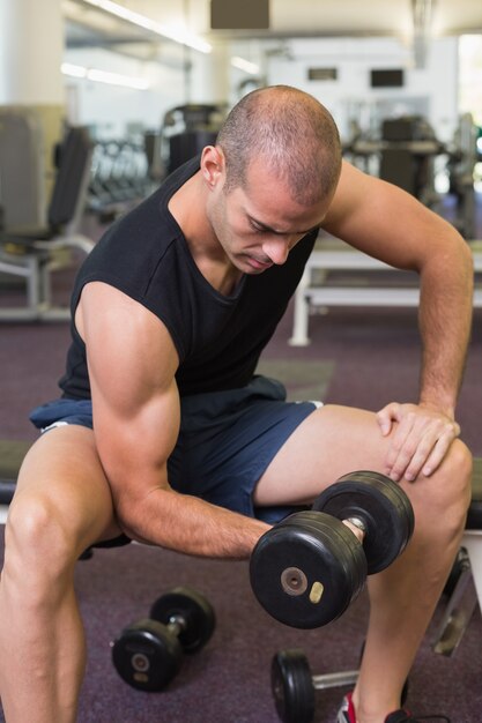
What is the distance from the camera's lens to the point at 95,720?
5.35ft

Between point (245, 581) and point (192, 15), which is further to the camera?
point (192, 15)

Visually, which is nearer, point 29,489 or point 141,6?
point 29,489

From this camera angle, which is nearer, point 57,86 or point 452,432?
point 452,432

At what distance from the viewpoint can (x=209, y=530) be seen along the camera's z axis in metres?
1.31

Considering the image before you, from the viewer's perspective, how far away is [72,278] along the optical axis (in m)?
6.54

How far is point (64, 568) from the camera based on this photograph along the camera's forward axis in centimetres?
124

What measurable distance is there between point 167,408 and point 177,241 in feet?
0.77

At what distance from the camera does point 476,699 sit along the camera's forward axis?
170 cm

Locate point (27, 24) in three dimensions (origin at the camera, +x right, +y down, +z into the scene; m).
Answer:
(-1.41, -2.22, 6.70)

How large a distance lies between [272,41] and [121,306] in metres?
7.81

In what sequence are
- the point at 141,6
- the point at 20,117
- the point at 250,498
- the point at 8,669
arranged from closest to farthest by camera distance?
the point at 8,669
the point at 250,498
the point at 20,117
the point at 141,6

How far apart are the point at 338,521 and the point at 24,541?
0.38 m

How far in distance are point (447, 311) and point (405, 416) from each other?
249 millimetres

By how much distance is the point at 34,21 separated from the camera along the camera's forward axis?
6.74 meters

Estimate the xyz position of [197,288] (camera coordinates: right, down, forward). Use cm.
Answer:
(-6, -10, 142)

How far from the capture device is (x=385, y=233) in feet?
5.31

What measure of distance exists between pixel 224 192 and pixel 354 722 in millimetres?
812

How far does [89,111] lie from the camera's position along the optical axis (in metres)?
11.2

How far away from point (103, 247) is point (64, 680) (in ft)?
1.92

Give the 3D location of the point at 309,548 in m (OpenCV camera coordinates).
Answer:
(0.07, 0.20, 1.11)

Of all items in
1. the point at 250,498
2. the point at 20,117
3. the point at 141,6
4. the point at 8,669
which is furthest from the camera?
the point at 141,6

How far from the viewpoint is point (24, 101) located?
6.70 m
